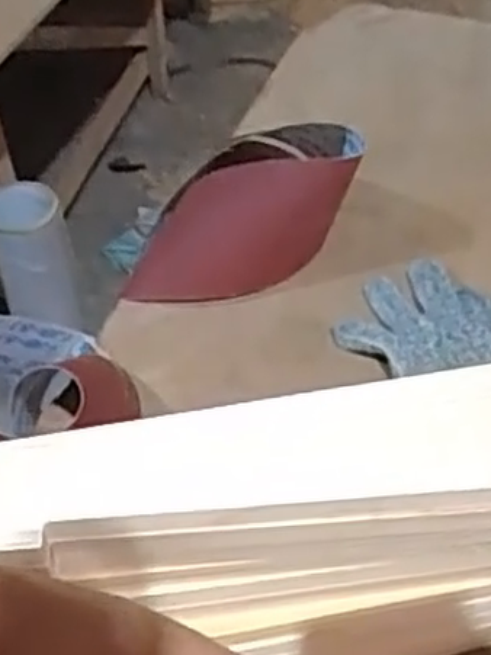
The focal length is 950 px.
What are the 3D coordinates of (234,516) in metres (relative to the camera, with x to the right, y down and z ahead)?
(-0.004, 0.078, 0.389)

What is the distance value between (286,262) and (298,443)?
1.082ft

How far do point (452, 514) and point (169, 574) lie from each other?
12.8 cm

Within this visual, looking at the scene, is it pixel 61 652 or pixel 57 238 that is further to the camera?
pixel 57 238

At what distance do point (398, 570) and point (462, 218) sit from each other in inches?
15.06

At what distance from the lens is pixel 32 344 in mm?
662

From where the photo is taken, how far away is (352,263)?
0.721 meters

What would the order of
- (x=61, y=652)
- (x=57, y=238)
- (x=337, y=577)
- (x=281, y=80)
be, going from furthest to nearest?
(x=57, y=238) → (x=281, y=80) → (x=337, y=577) → (x=61, y=652)

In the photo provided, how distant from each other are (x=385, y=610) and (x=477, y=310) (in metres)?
0.277

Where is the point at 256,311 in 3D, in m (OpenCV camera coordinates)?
(0.008, -0.011, 0.692)

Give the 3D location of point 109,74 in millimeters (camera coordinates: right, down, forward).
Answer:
(-317, -590, 2254)

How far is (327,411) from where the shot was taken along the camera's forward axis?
0.414 metres

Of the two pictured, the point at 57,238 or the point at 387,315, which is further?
the point at 57,238

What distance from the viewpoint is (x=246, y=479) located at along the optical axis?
1.289ft

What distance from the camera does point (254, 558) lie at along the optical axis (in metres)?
0.415

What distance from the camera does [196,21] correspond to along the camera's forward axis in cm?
238.7

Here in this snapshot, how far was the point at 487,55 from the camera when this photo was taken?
0.918m

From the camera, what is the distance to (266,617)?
0.447 m

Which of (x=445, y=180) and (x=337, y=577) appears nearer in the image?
(x=337, y=577)

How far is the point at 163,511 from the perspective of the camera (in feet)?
1.265

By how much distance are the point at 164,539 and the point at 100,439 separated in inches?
2.02

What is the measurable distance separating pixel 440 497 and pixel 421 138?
0.494 metres

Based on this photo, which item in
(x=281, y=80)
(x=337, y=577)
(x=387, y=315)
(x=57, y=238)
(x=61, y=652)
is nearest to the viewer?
(x=61, y=652)
